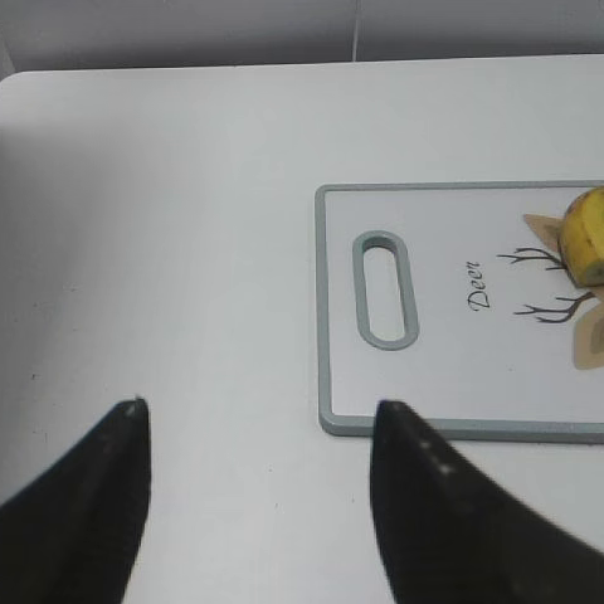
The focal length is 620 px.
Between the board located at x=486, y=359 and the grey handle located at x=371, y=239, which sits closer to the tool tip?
The board.

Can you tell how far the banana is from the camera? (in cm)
Approximately 41.4 cm.

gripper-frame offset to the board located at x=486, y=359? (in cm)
Right: 15.1 cm / down: 11.5 cm / forward: 25.8 cm.

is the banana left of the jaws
No.

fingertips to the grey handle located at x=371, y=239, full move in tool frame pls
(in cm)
Right: 9.3 cm / down: 6.5 cm / forward: 36.0 cm.

